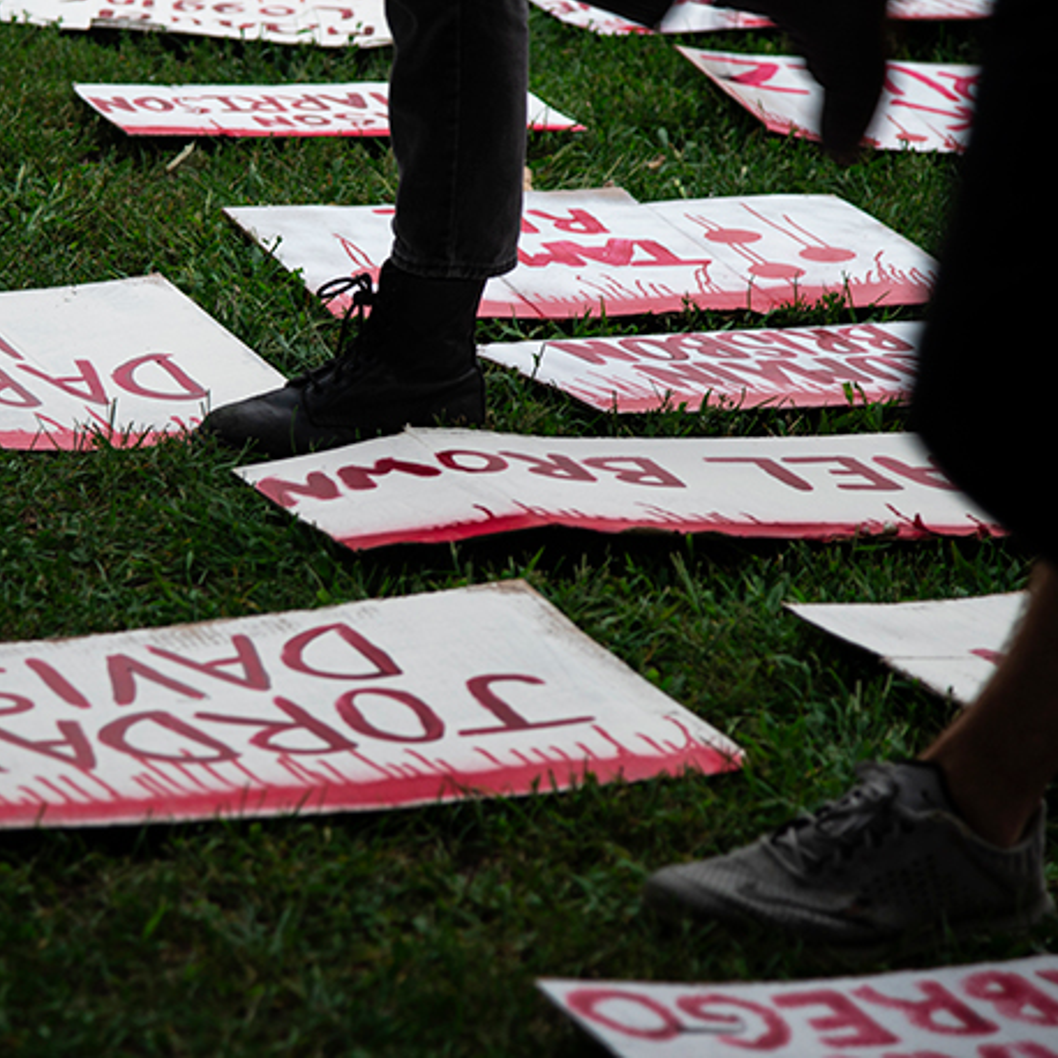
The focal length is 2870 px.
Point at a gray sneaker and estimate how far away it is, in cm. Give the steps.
Position in the image: (867, 867)
Edge pixels: (650, 885), (1042, 858)
Size in the image = √((1042 - 650)² + (885 - 858)²) = 393 px
Actual size ≈ 27.2 cm
Depth = focal length × actual size / size in the image = 2870 × 27.2 / 393 = 198.6 cm
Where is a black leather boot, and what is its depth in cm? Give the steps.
Position in the image: (373, 370)
Edge pixels: (234, 444), (479, 308)
Size in the image = √((479 - 234)² + (444 - 308)²) = 280 px
Actual size ≈ 25.2 cm
Depth = focal length × actual size / size in the image = 2870 × 25.2 / 280 = 258.3 cm
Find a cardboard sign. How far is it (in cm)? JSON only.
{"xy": [227, 714], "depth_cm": 214.1}
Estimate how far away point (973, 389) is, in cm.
183.9
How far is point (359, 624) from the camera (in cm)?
226.9
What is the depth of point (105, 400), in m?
2.639
